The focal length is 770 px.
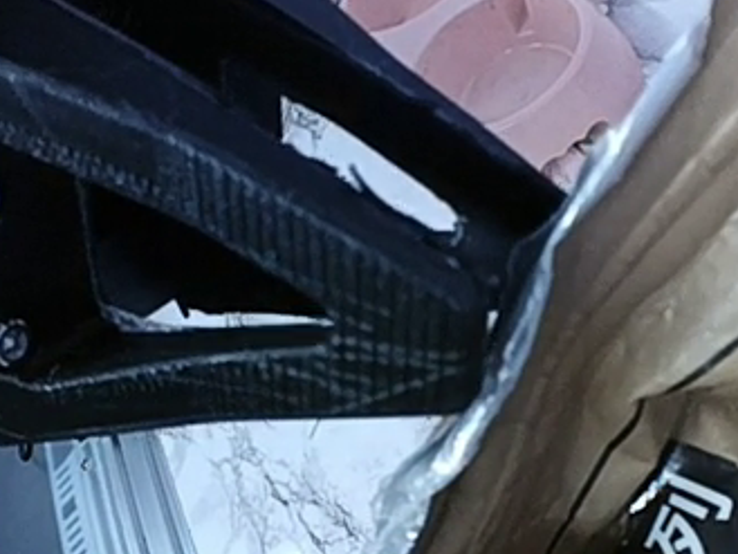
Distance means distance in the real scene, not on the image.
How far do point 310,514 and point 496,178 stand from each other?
37.4 cm

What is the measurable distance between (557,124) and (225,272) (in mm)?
343

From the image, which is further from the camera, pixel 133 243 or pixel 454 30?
pixel 454 30

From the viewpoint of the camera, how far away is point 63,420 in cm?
10.0

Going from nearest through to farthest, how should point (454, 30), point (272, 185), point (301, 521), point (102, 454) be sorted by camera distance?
point (272, 185)
point (301, 521)
point (454, 30)
point (102, 454)

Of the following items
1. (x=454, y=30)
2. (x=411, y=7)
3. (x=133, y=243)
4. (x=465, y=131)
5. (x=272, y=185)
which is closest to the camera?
(x=272, y=185)

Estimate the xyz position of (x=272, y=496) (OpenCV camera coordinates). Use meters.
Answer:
(-0.059, 0.134, 0.459)

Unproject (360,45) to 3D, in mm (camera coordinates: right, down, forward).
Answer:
(-1, -32, 103)

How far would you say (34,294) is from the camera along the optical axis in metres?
0.10

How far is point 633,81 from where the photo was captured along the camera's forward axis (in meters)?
0.45

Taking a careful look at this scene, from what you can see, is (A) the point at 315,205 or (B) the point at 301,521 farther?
(B) the point at 301,521

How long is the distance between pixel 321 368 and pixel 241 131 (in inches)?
1.05

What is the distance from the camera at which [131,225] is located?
12.7 centimetres

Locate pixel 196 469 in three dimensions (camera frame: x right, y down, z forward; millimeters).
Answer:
(-118, 131, 510)

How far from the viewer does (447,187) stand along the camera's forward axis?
0.10 meters

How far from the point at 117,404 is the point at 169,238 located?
41 millimetres

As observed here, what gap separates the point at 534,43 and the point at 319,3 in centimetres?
43.2

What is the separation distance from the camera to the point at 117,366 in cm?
9.5

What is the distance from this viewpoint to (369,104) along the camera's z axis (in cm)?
10.1

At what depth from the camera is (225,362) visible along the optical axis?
0.09 metres

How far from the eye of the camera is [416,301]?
0.246 feet
